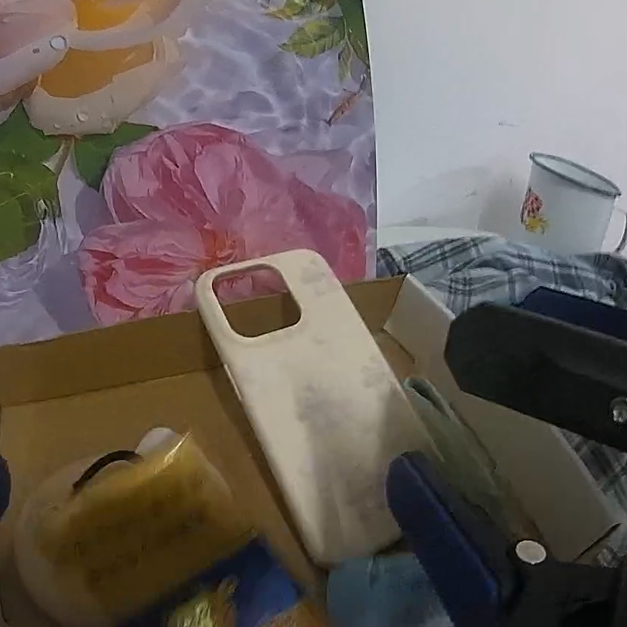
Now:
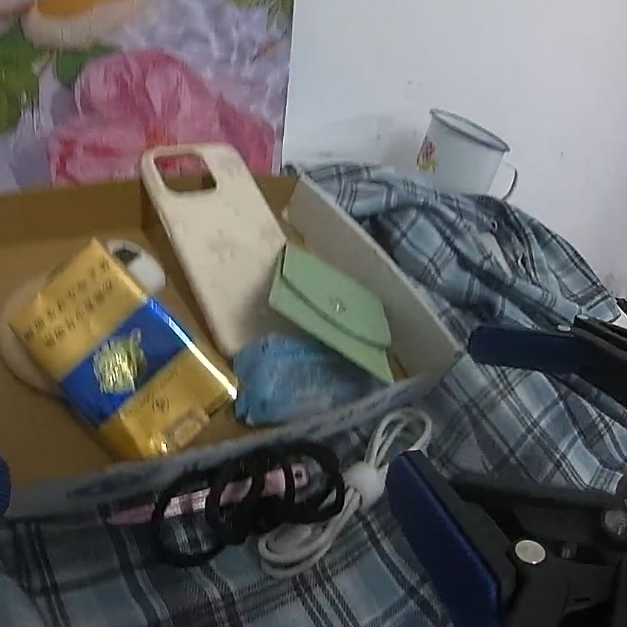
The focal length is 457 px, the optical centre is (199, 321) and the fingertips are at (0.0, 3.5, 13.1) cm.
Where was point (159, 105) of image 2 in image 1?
[216, 197]
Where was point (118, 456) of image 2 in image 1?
out of view
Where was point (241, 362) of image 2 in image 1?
[343, 585]
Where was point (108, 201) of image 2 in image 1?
[157, 341]
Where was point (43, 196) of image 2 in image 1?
[70, 342]
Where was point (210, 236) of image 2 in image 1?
[296, 395]
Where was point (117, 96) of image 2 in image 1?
[160, 191]
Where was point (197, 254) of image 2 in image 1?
[279, 426]
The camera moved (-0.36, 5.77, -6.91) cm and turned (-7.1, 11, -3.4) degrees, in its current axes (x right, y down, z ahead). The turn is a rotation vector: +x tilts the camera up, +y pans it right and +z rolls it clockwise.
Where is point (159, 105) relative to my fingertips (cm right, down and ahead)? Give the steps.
Same point in image 1: (216, 197)
Lens distortion: too large to triangulate
Depth by eye ≈ 31.3 cm
Right of the camera ≈ -3.0 cm
Down from the camera ≈ -16.1 cm
From the fingertips = (right, down, depth) − fingertips = (-3.0, -16.1, 31.3) − (0.0, 3.5, 13.1) = (-3.0, -19.6, 18.2) cm
Between the fingers? no
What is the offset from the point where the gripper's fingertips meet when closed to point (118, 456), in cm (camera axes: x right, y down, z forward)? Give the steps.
Same point in image 1: out of view, so can't triangulate
Depth by eye ≈ 17.6 cm
Right of the camera ≈ -3.3 cm
Down from the camera ≈ 5.4 cm
From the fingertips = (right, down, depth) − fingertips = (-3.3, 5.4, 17.6) − (0.0, 3.5, 13.1) = (-3.3, 1.9, 4.5) cm
Between the fingers? no
